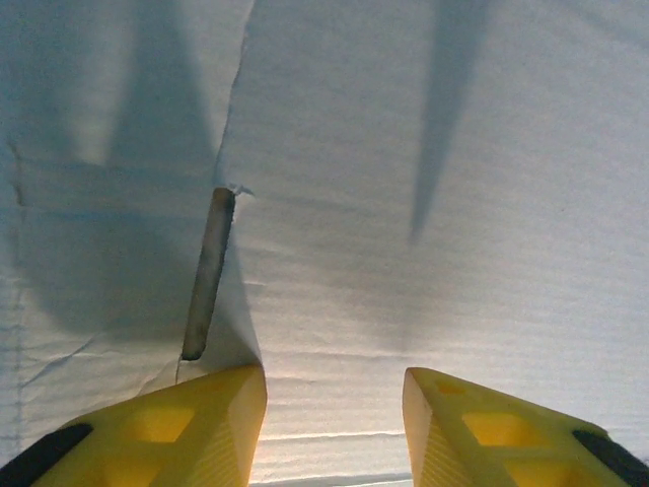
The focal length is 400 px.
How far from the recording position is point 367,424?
111 mm

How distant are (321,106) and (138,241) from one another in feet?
0.136

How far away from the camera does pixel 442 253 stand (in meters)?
0.093

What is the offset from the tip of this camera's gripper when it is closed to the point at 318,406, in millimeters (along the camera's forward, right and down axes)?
(9, -3, 8)

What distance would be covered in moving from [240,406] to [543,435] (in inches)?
2.15

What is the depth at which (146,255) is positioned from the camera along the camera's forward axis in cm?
7.3

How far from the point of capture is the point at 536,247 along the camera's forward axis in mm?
102

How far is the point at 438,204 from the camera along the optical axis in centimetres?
8.7

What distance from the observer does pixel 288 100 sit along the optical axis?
2.71 inches

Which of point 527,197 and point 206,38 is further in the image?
point 527,197

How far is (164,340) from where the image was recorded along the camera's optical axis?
81 mm

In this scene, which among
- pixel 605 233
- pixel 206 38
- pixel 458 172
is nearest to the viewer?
pixel 206 38

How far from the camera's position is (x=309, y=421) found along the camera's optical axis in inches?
4.08

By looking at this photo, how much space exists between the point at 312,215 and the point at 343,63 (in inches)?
1.12

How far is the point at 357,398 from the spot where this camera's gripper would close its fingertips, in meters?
0.016

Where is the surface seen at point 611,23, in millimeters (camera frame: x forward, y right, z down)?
(82, 60, -46)

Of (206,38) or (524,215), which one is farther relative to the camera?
(524,215)

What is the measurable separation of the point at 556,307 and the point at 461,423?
2.69 inches

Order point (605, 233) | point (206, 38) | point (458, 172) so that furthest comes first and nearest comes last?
point (605, 233) → point (458, 172) → point (206, 38)

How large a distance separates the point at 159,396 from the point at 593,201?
0.368ft

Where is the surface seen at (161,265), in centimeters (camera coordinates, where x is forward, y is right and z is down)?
(7.5, -3.1, 0.4)

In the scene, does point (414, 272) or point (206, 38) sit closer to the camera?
point (206, 38)

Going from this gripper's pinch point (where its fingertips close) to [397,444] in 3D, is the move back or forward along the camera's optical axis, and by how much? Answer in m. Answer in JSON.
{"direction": "forward", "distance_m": 0.026}

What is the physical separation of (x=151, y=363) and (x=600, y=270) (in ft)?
0.402

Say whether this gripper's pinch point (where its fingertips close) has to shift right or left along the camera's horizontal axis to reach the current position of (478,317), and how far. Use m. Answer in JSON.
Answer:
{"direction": "right", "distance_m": 0.040}

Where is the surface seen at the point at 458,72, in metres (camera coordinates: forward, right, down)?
(0.076, 0.026, -0.033)

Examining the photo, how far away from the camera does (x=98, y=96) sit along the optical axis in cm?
6.1
